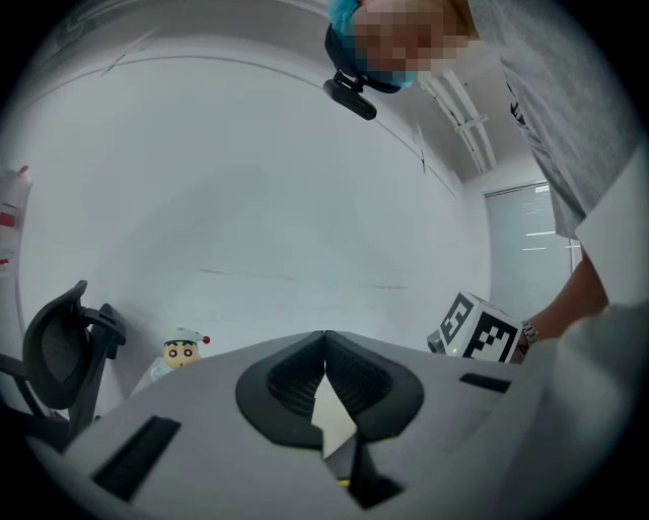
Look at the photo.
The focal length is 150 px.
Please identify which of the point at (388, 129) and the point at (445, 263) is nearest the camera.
point at (388, 129)

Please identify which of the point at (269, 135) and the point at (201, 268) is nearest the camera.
point at (201, 268)

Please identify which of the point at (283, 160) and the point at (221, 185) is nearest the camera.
point at (221, 185)

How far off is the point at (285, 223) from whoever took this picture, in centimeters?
54.5

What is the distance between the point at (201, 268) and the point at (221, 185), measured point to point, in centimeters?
28.6

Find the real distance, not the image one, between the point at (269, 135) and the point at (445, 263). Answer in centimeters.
160.0

